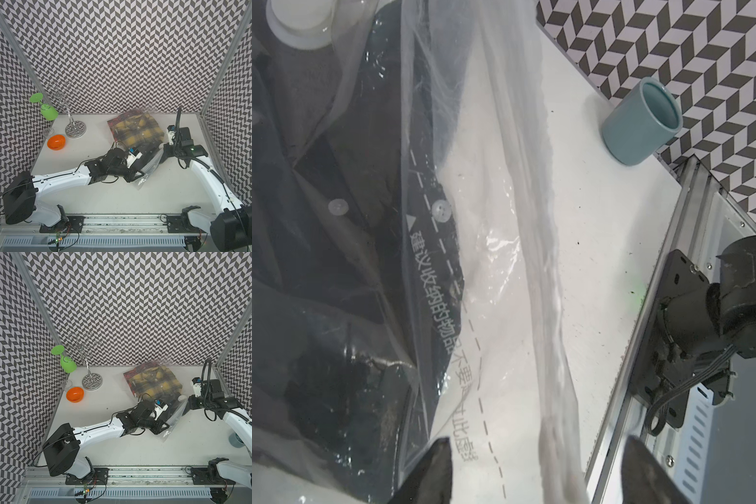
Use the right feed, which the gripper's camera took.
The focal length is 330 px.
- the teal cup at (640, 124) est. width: 73 millimetres
